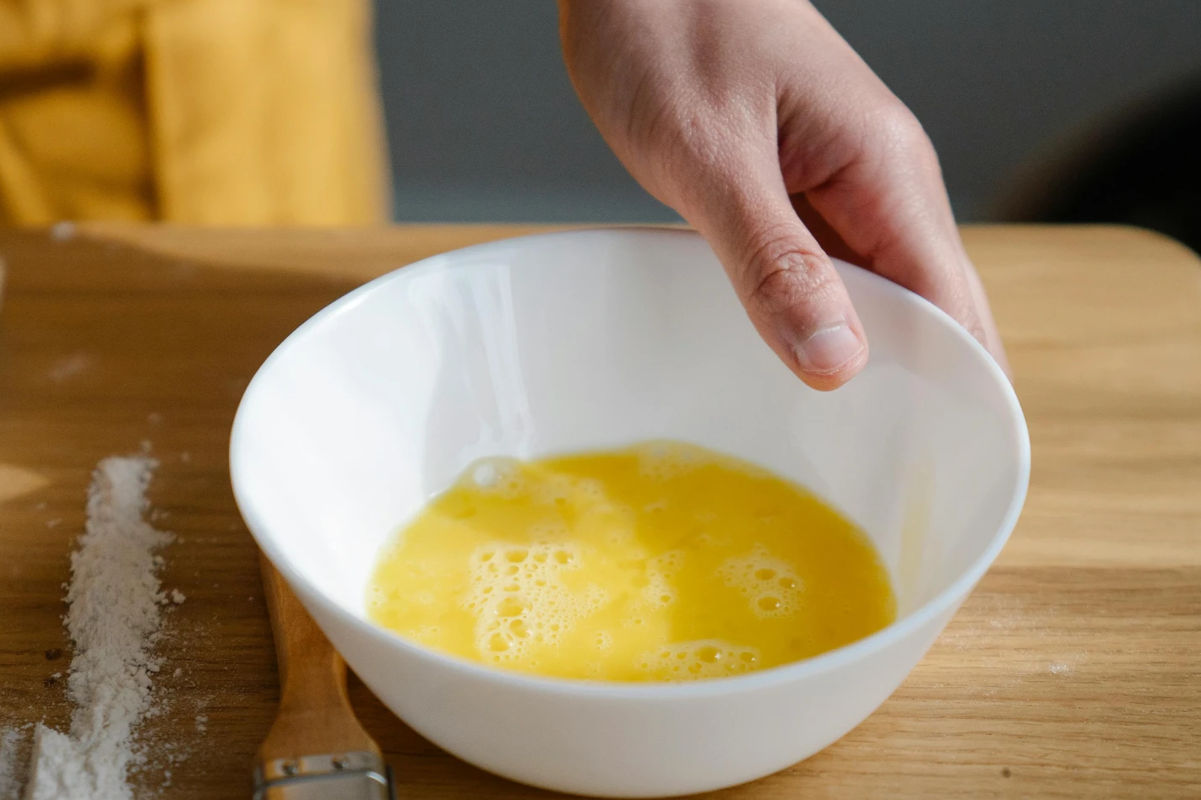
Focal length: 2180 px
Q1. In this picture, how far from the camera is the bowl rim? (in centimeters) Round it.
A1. 41 cm

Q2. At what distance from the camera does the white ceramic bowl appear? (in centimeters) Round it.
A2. 55 cm

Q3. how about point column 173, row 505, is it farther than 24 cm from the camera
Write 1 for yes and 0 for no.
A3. 1

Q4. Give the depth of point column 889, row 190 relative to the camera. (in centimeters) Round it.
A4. 54 cm

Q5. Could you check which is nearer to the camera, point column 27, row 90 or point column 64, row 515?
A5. Point column 64, row 515

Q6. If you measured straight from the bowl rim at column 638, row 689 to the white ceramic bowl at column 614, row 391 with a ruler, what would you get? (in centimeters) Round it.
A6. 15 cm

